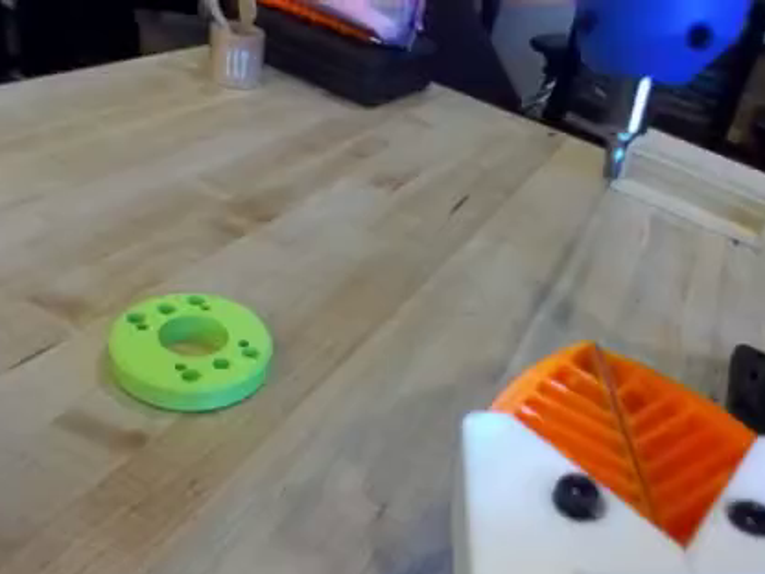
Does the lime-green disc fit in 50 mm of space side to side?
Nope
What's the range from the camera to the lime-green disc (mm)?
402 mm
